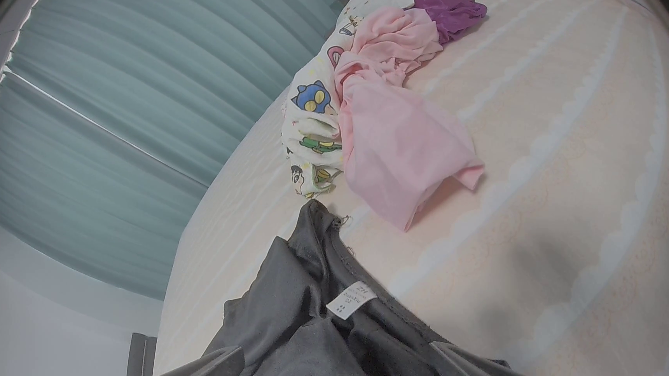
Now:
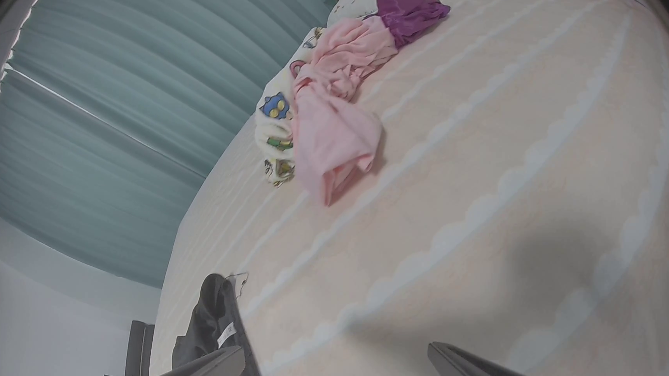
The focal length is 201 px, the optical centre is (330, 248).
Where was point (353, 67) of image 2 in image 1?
[398, 60]
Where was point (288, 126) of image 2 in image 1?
[334, 122]
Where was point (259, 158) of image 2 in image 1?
[276, 164]
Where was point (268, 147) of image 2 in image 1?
[302, 149]
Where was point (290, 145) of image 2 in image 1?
[334, 146]
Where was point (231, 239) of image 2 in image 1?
[248, 263]
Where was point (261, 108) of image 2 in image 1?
[293, 100]
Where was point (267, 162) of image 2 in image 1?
[295, 168]
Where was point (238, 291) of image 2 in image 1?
hidden
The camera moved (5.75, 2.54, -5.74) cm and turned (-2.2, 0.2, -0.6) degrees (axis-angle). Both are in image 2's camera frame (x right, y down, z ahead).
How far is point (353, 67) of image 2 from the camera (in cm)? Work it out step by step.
Same point in image 1: (398, 60)
Lens distortion: too large to triangulate
Estimated depth ≈ 25.0 cm
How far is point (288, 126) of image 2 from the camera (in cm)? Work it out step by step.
Same point in image 1: (334, 122)
Lens distortion: too large to triangulate
Estimated depth ≈ 22.7 cm
